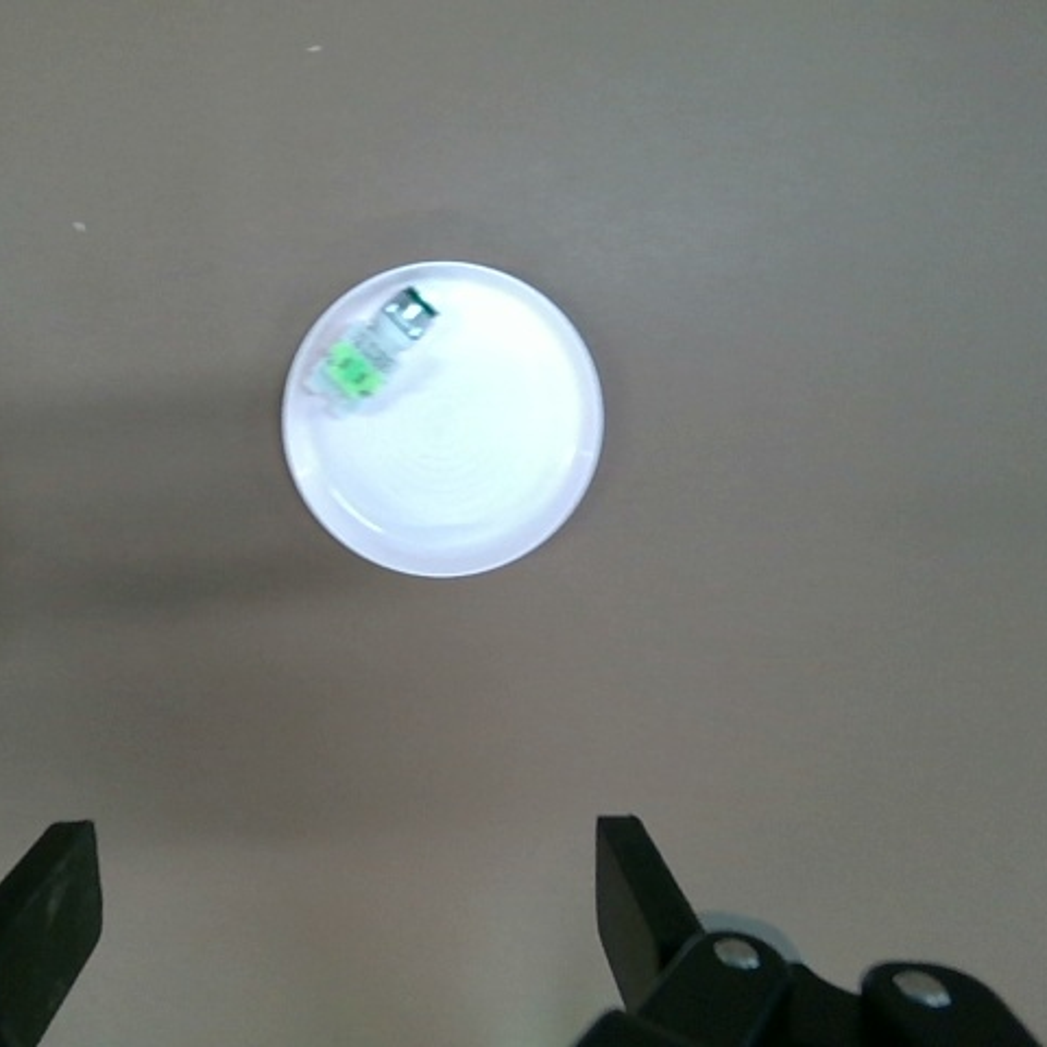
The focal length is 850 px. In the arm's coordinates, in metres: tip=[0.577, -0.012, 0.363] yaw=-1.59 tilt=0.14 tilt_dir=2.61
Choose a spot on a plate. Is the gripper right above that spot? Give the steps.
Plate: pixel (454, 470)
Going straight down, the gripper lands at: (421, 483)
Gap right in the picture ≈ 0.020 m
Gap up in the picture ≈ 0.007 m
Picture right, in the arm's axes = (cos(yaw), sin(yaw)) = (cos(-1.59), sin(-1.59)) = (-0.019, -1.000)
Picture up, in the arm's axes = (-sin(yaw), cos(yaw)) = (1.000, -0.019)
Move = gap right × picture right + gap up × picture up = 0.020 × (-0.019, -1.000) + 0.007 × (1.000, -0.019) = (0.007, -0.020) m
Target = tip + move = (0.577, -0.012) + (0.007, -0.020) = (0.584, -0.032) m
Length of the move = √(0.007² + (-0.020)²) = 0.021 m
Lined up (within 0.02 m)? 0.021 ≥ 0.02, so no
